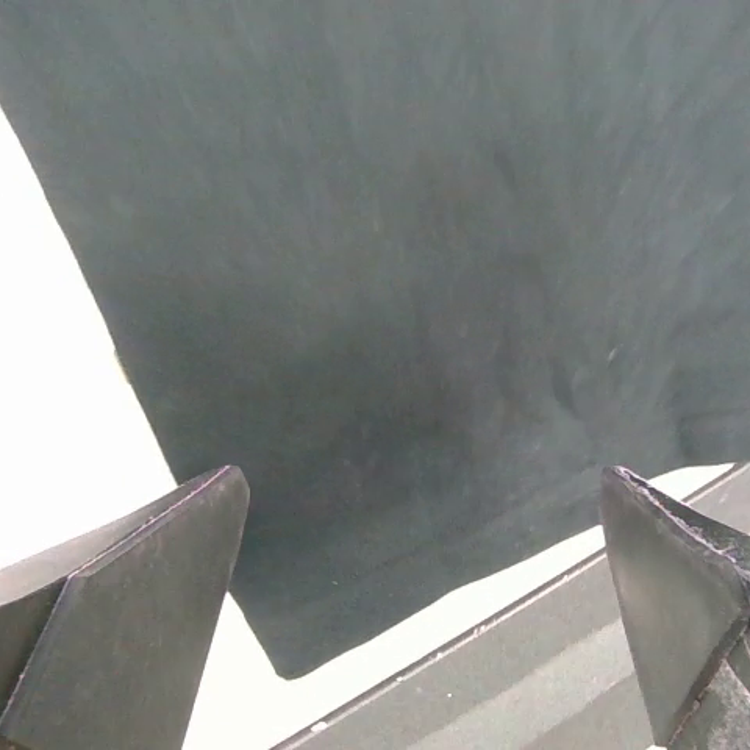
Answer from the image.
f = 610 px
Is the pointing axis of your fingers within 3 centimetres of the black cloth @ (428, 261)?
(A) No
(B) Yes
(B) Yes

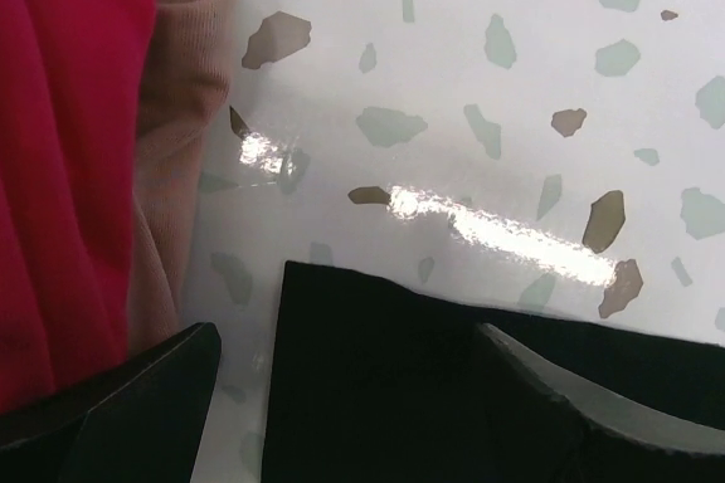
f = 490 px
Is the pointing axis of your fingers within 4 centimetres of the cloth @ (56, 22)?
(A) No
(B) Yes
(A) No

